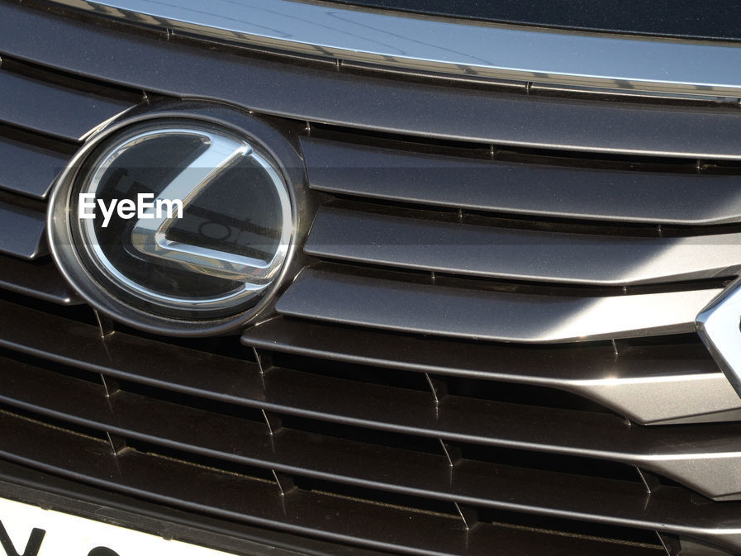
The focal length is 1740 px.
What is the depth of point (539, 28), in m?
1.208
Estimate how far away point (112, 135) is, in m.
1.299
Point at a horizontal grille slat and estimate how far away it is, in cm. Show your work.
Location: (485, 308)
Edges: (279, 299), (691, 318)
Apparent span = sqrt((691 - 279)**2 + (318 - 299)**2) = 412 px
Physical span ~ 28.9 cm
Distance = focal length * physical span / apparent span = 1740 * 28.9 / 412 = 122.1 cm
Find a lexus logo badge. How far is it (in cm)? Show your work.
Location: (178, 220)
Edges: (50, 239), (298, 205)
Apparent span = sqrt((298 - 50)**2 + (239 - 205)**2) = 250 px
Physical span ~ 18.3 cm
Distance = focal length * physical span / apparent span = 1740 * 18.3 / 250 = 127.4 cm
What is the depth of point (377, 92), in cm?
123.7
